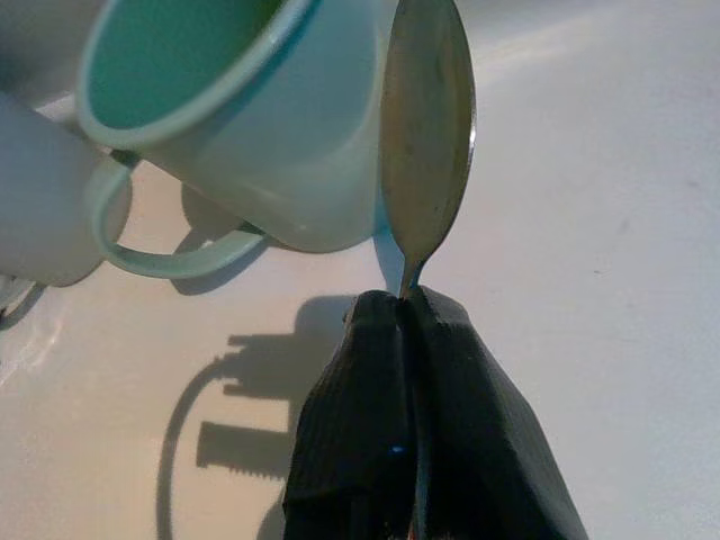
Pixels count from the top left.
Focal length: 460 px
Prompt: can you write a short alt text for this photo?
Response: a black gripper holds a metal spoon upright beside a mint green mug on a pale surface.

Prompt: How far into the scene is the metal spoon at x=426, y=125, counting from the camera? Measure in m. Tell me briefly.
Response: Approximately 0.107 metres.

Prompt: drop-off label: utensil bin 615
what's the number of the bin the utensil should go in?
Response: it should go in bin 615.

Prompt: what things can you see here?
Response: spoon, mint green mug, part of a whitish cup-like object, black gripper fingers, shadows

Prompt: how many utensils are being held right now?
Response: just one

Prompt: Find the distance between pixel x=120, y=467 and the camera. Measure in m. Tell me briefly.
Response: About 0.185 metres from the camera.

Prompt: Pick the nearer of pixel x=383, y=389 and pixel x=280, y=342. Answer in a sentence.
Response: Pixel x=383, y=389 is nearer.

